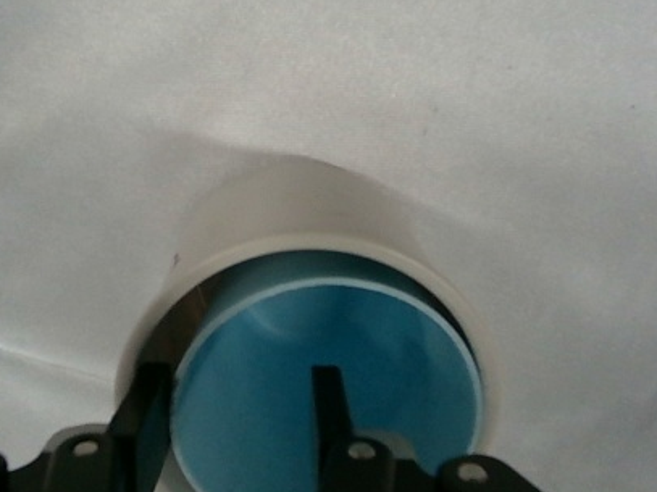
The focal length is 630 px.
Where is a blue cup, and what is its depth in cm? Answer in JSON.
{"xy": [289, 312], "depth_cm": 22.4}
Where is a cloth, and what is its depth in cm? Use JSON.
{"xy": [52, 12], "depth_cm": 20.8}
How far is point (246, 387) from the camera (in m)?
0.199
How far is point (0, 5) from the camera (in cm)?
20.7
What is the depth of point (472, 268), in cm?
23.3
